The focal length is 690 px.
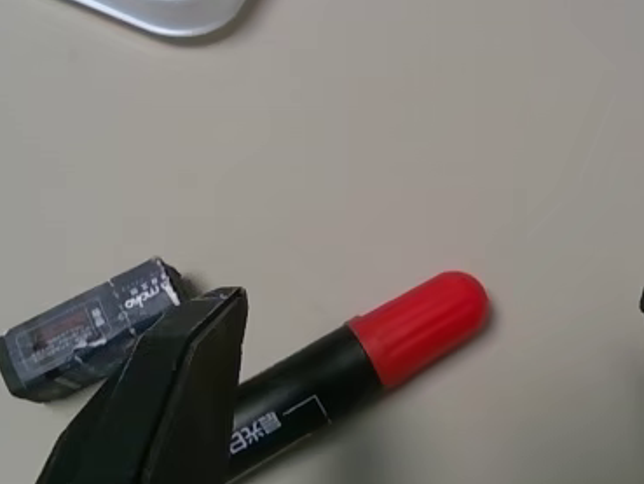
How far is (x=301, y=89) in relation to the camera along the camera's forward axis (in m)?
0.20

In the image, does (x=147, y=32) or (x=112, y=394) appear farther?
(x=147, y=32)

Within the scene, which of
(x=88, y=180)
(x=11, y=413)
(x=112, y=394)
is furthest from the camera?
(x=88, y=180)

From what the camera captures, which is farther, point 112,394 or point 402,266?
point 402,266

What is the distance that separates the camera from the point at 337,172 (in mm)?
190

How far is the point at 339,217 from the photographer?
0.606 feet

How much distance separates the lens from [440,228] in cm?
18.2

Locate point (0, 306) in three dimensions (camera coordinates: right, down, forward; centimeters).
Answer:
(-8.1, 1.7, 18.2)

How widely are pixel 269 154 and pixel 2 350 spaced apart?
0.08 meters

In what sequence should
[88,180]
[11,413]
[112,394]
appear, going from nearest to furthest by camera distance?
[112,394]
[11,413]
[88,180]

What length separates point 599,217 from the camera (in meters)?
0.18

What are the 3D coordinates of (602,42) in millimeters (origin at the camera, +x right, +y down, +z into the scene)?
(83, -59, 199)

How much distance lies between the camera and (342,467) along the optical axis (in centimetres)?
16.2

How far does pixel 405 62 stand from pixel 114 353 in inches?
4.44

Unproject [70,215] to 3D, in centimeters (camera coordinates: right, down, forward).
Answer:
(-6.6, -0.7, 19.0)

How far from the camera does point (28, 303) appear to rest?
182 mm

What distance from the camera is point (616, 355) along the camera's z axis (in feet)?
0.55

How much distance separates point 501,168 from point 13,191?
13.2cm

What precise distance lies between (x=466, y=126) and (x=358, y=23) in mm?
46

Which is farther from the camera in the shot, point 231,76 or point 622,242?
point 231,76

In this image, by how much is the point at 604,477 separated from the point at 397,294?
0.221 ft

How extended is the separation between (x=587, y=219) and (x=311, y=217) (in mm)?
74

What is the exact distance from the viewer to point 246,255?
0.600ft
